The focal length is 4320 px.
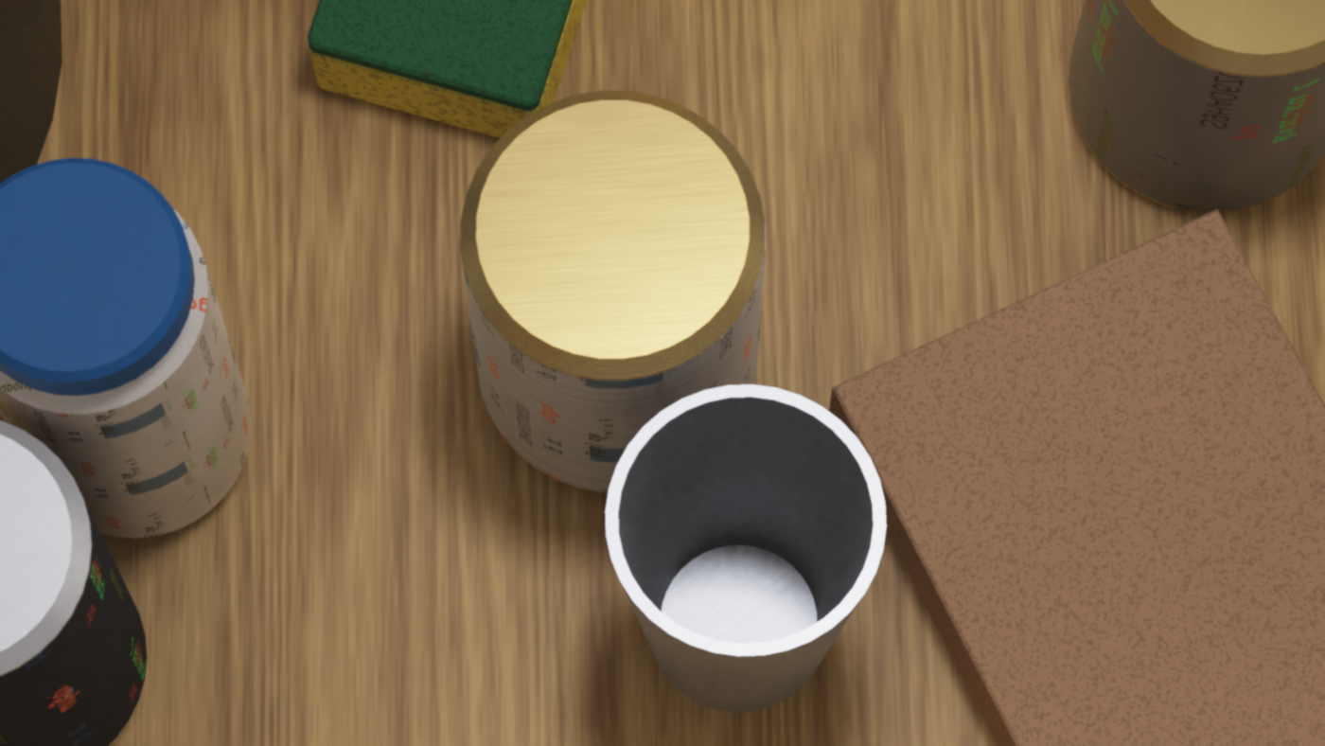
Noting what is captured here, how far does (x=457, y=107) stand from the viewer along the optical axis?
1150 millimetres

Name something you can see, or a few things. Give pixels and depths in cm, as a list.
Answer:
- cup (744, 540): 112.5 cm
- can (609, 275): 103.9 cm

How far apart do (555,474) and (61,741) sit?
0.483 feet

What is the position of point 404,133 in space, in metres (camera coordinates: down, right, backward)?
(-0.064, -0.070, -1.166)

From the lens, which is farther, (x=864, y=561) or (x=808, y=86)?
(x=808, y=86)

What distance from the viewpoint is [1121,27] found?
3.536ft

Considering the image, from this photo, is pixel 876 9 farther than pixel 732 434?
Yes

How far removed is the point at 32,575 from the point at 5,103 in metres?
0.156

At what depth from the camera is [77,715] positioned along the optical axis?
1.067 metres

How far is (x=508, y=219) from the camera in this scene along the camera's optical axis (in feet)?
3.421

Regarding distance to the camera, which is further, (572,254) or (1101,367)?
(1101,367)

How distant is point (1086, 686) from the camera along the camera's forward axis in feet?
3.585

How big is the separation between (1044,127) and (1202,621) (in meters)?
0.151

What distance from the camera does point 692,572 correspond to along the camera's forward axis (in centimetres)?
112.6

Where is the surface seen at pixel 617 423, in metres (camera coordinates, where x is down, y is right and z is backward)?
(0.013, -0.011, -1.071)

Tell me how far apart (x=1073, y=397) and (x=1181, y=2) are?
0.114 meters

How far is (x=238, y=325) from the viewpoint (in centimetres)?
115.1

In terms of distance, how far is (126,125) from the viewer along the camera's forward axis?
116.7 centimetres
